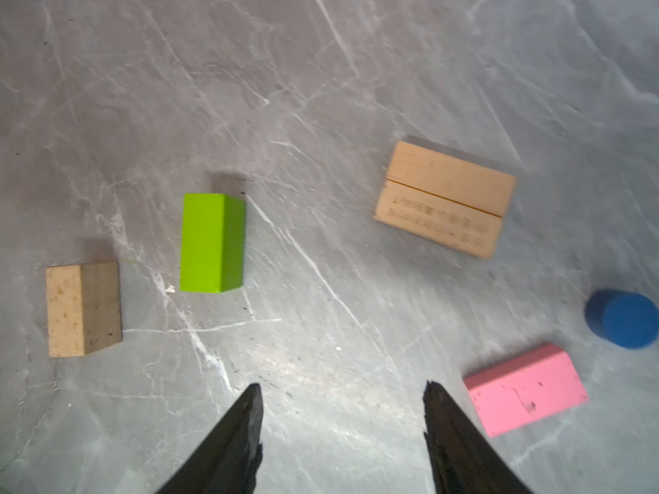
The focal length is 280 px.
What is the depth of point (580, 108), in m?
0.177
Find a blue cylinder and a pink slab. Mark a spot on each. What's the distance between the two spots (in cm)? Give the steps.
Blue cylinder: pixel (625, 318), depth ≈ 15.6 cm
Pink slab: pixel (526, 389), depth ≈ 16.3 cm
Gap across the image ≈ 6.6 cm
Depth gap = 16.3 - 15.6 = 0.7 cm
Distance = sqrt(gap across the image^2 + depth gap^2) = sqrt(6.6^2 + 0.7^2) = 6.6 cm
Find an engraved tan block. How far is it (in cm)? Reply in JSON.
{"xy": [445, 199], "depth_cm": 17.3}
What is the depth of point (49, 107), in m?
0.237
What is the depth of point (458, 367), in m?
0.183
